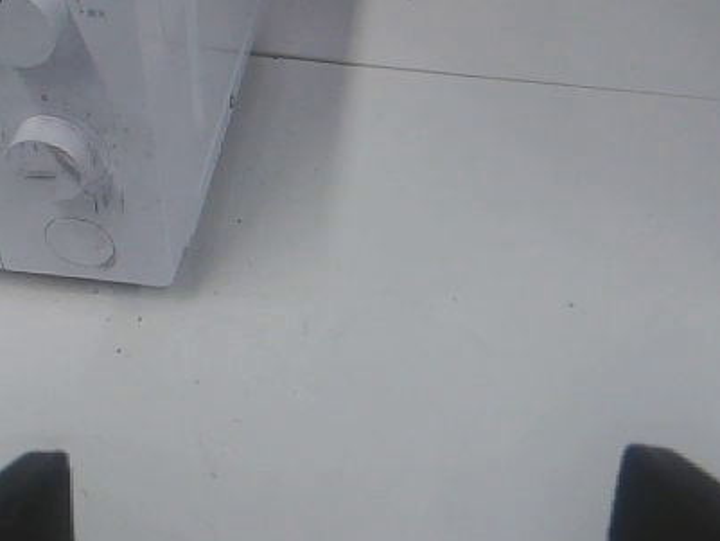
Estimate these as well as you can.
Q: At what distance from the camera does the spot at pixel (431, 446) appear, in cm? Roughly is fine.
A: 44 cm.
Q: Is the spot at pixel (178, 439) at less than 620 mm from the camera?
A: Yep.
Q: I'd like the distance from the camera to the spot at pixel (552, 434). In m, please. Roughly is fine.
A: 0.45 m.
